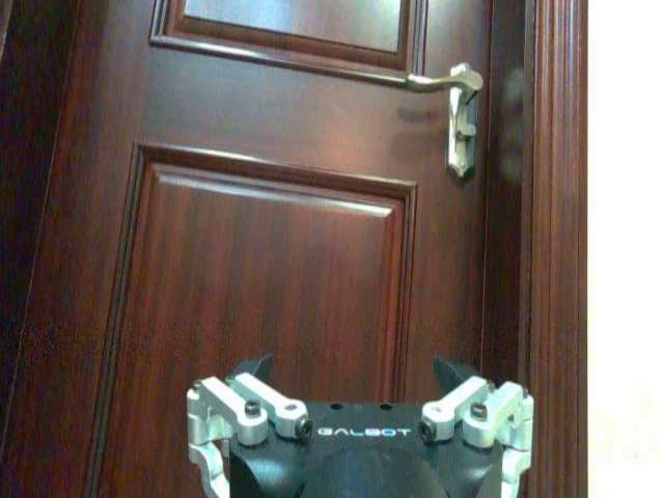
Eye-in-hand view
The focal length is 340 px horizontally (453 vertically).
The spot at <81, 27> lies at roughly 20.3 inches from the camera.
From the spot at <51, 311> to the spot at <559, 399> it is 26.8 inches.
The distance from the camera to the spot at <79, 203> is 19.3 inches.
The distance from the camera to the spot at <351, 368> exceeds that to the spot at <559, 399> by 4.0 inches.
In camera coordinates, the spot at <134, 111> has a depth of 20.2 inches.
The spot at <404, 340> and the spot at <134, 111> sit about 19.3 inches from each other.
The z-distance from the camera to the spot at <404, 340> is 20.2 inches.
